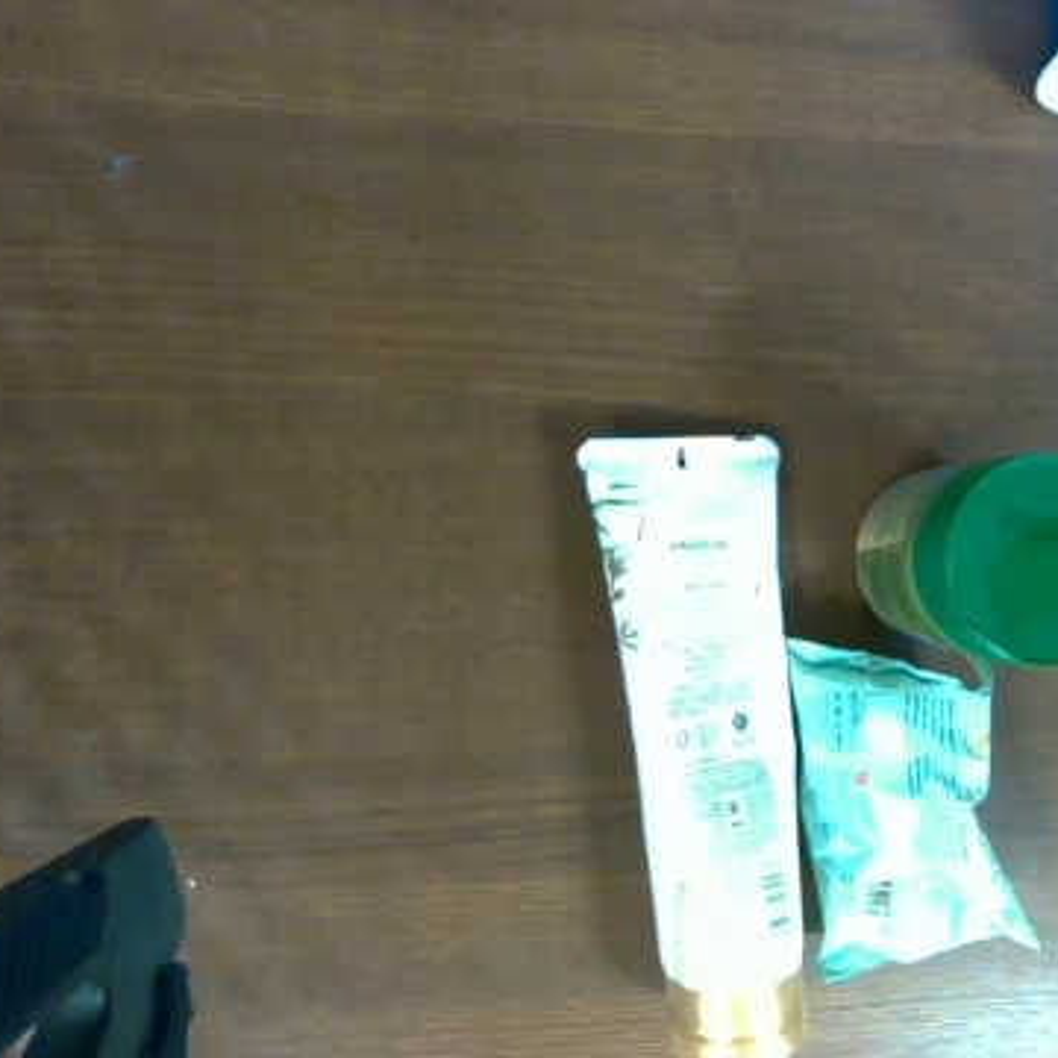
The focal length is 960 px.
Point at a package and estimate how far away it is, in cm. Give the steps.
Location: (891, 721)
Edges: (881, 659), (929, 952)
Size in pixels = √((929 − 881)² + (952 − 659)²) = 297 px
Physical size ≈ 10.7 cm
Distance = focal length × physical size / size in pixels = 960 × 10.7 / 297 = 34.6 cm
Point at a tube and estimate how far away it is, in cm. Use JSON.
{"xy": [683, 489], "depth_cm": 34.1}
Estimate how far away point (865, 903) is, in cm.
34.1
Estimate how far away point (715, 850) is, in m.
0.32
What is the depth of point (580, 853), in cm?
35.2
